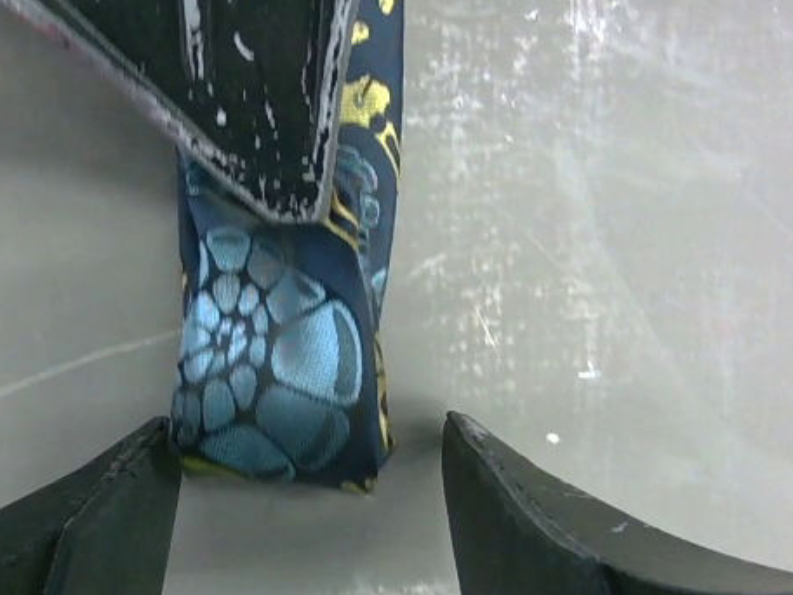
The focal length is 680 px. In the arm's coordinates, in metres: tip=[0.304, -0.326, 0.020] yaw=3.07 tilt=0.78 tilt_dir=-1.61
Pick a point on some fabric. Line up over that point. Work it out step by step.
Fabric: at (282, 395)
Spot straight below the gripper: (308, 432)
Error right in the picture: about -0.004 m
Error up in the picture: about 0.013 m
Picture right, in the arm's axes = (cos(yaw), sin(yaw)) = (cos(3.07), sin(3.07)) = (-0.997, 0.072)
Picture up, in the arm's axes = (-sin(yaw), cos(yaw)) = (-0.072, -0.997)
Move = error right * picture right + error up * picture up = -0.004 * (-0.997, 0.072) + 0.013 * (-0.072, -0.997) = (0.003, -0.013) m
New position = tip + move = (0.304, -0.326) + (0.003, -0.013) = (0.307, -0.339) m
Distance to move = sqrt(0.003^2 + (-0.013)^2) = 0.013 m
Lined up already (within 0.02 m)? 0.013 < 0.02, so yes
